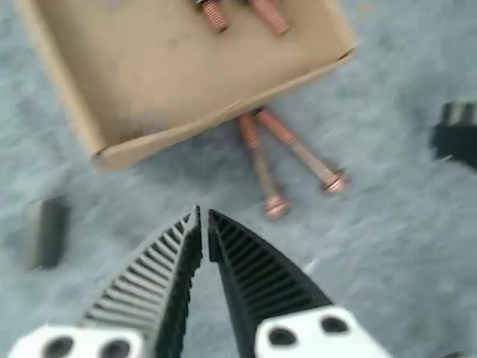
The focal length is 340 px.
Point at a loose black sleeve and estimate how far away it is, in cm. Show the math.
Pixel: (45, 232)
Endpoints: (40, 267), (53, 197)
Size in pixels = √((53 - 40)² + (267 - 197)²) = 71 px
True size ≈ 3.5 cm
Distance from the camera = focal length · true size / size in pixels = 340 · 3.5 / 71 = 16.8 cm
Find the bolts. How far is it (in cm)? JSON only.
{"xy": [260, 172], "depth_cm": 20.4}
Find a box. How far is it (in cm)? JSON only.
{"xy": [165, 75], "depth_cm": 19.8}
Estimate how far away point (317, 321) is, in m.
0.08
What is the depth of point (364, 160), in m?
0.22
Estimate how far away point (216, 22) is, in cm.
20.0
